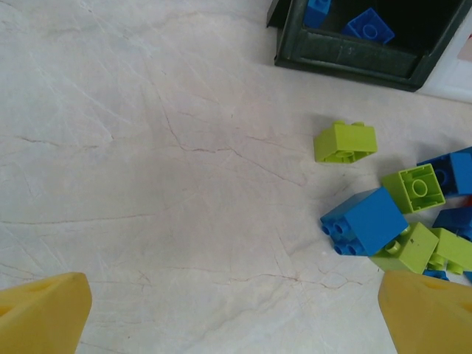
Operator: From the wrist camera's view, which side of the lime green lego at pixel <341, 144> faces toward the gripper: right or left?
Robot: Left
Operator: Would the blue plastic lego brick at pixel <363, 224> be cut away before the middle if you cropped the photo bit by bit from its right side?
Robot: Yes
